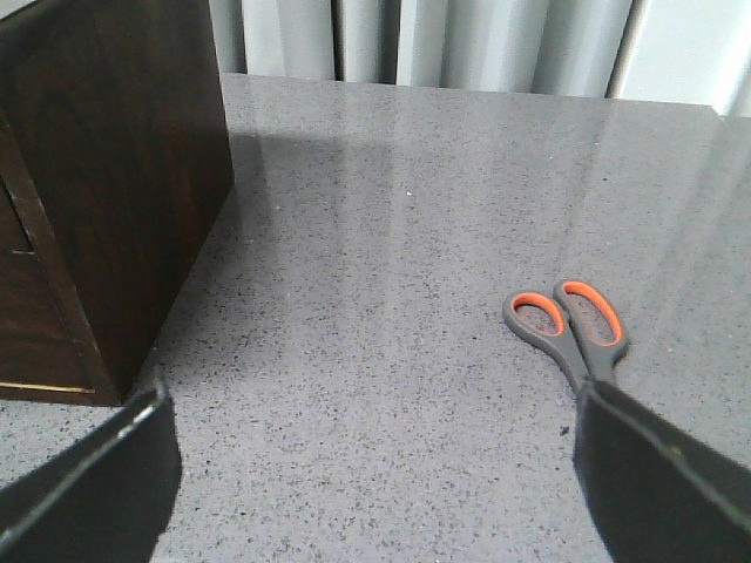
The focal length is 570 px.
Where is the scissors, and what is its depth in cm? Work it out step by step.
Position in the image: (588, 358)
Edge pixels: (537, 292), (613, 368)
Size in pixels = √((613 - 537)² + (368 - 292)²) = 107 px
Actual size ≈ 7.3 cm
Distance from the camera = focal length × actual size / size in pixels = 570 × 7.3 / 107 = 38.9 cm
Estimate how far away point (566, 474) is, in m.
0.312
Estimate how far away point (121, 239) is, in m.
0.315
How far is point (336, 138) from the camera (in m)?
0.593
